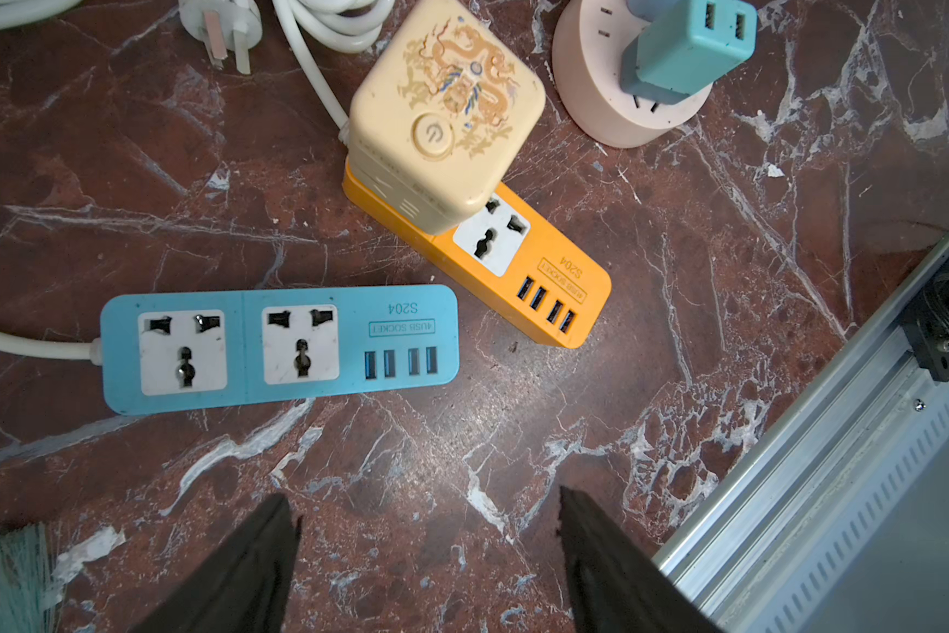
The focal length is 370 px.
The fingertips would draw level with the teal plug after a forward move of 14 cm.
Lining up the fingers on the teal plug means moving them 13 cm to the right and 11 cm up.
